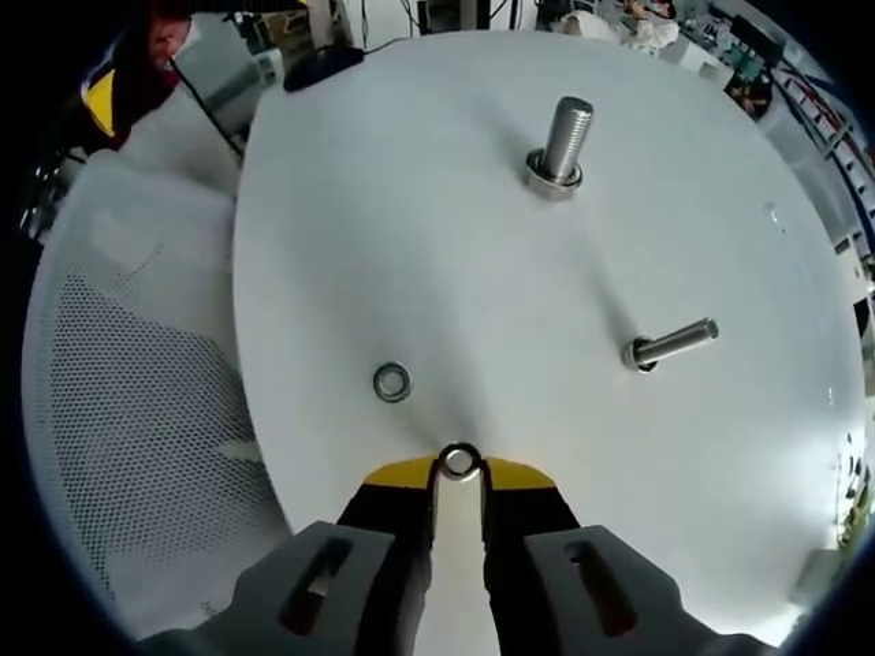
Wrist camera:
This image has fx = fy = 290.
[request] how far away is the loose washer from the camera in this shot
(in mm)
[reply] 136
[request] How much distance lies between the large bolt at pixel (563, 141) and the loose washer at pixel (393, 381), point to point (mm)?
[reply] 152
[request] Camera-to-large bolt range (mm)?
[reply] 118
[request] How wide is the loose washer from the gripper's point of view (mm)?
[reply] 19
